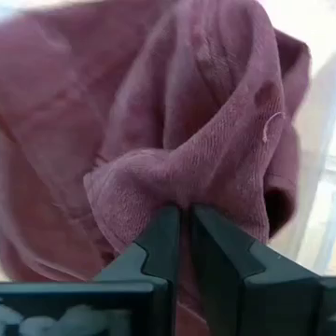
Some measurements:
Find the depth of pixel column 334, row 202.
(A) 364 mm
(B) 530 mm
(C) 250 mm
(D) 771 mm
(C)
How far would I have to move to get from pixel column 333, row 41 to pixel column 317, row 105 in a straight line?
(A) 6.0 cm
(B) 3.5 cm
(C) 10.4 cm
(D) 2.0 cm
(A)
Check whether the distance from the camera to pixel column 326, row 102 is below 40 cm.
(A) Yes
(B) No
(A)
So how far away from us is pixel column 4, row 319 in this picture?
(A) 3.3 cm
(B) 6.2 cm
(A)
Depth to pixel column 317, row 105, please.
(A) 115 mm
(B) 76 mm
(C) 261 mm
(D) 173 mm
(C)
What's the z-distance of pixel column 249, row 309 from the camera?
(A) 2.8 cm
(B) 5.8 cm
(B)
